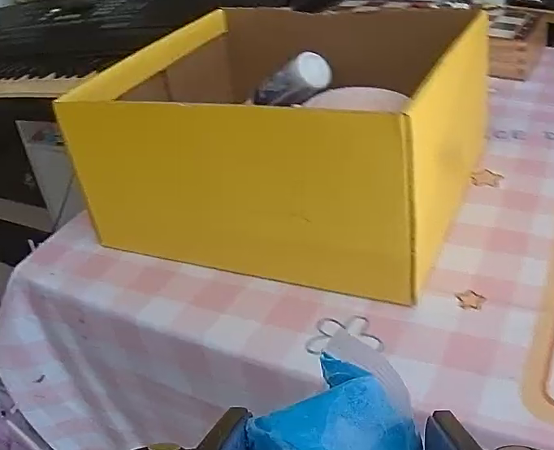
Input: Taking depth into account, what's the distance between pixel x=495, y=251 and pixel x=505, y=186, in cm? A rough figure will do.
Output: 8 centimeters
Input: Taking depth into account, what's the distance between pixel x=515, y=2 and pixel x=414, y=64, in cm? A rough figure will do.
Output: 36 centimeters
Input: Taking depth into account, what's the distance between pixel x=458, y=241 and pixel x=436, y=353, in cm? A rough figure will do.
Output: 10 centimeters
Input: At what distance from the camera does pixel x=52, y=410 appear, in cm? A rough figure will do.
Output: Its depth is about 51 centimeters.
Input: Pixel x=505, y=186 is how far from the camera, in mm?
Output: It's roughly 429 millimeters from the lens.
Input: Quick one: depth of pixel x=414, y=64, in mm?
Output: Roughly 464 millimeters from the viewpoint.
